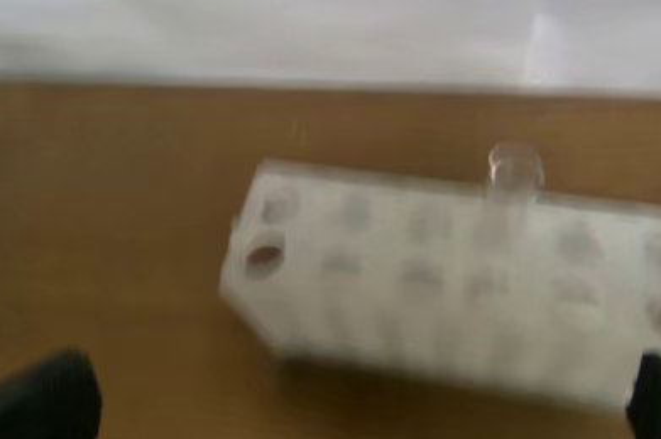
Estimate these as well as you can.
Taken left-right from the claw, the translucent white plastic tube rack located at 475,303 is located 3 centimeters to the right.
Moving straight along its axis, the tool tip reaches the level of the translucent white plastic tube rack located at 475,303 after 9 centimeters.
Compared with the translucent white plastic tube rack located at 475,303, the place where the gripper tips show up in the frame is lower.
